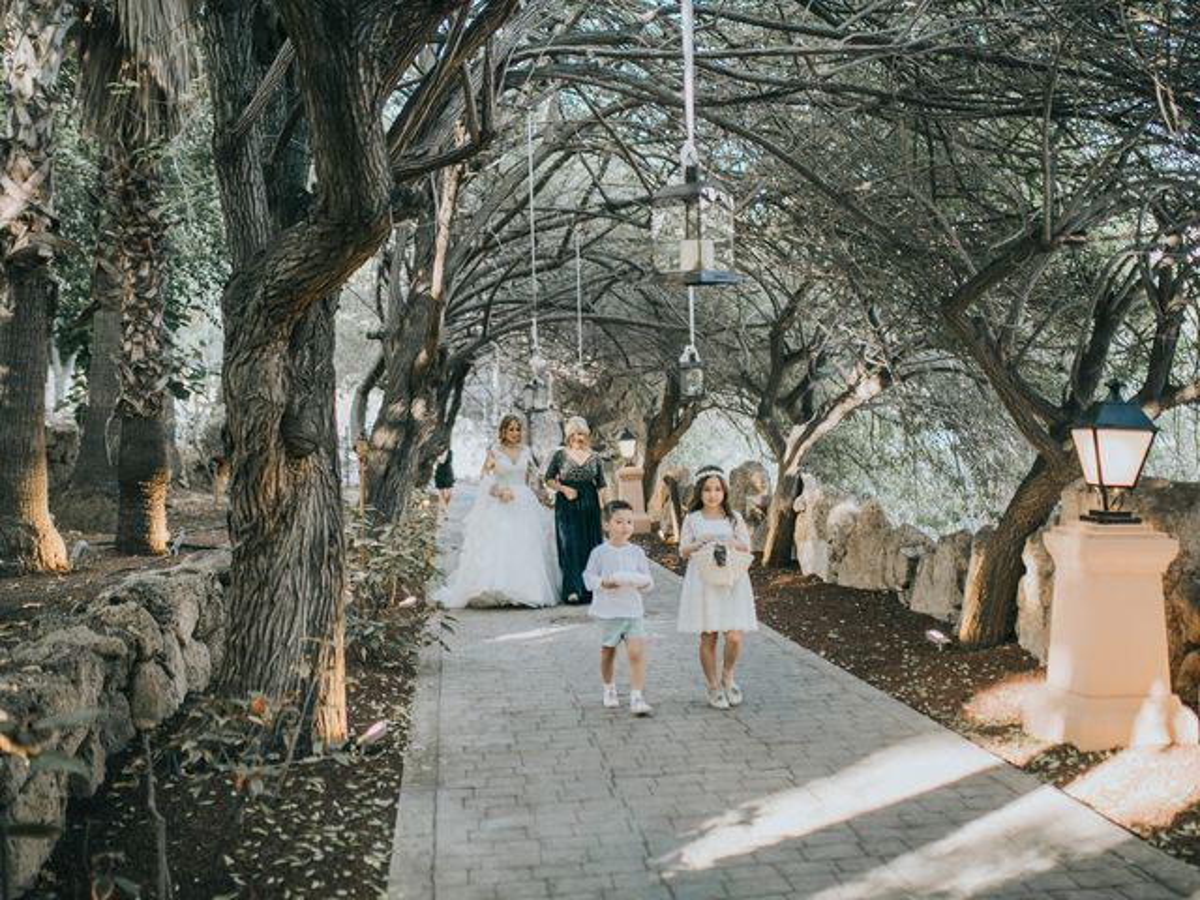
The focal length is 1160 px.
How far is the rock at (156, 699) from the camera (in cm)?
643.0
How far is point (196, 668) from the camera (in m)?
7.648
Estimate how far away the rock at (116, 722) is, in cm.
602.9
